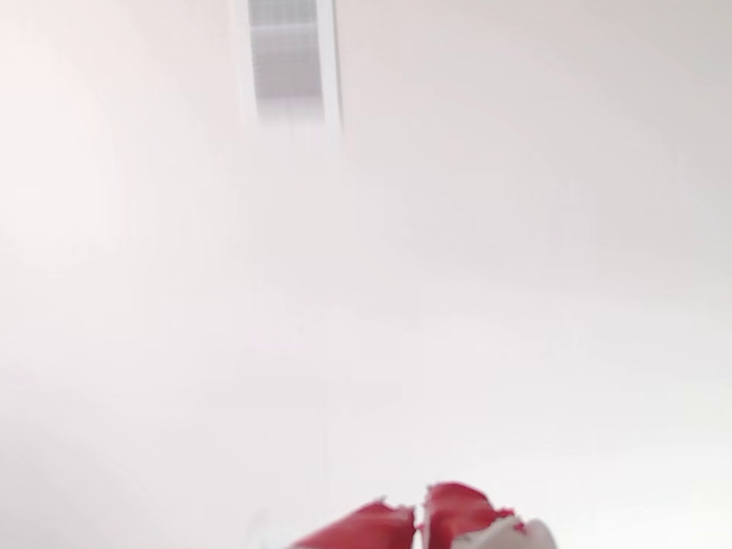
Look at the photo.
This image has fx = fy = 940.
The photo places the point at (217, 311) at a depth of 1.79 metres.
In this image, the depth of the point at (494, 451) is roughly 1.88 metres.
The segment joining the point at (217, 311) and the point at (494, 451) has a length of 0.63 metres.
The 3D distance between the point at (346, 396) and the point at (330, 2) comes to 0.77 metres.
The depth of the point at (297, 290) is 1.77 metres.
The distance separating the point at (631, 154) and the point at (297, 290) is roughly 0.68 metres.
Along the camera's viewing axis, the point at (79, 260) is 1.75 metres out.
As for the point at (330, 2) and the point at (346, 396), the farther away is the point at (346, 396).
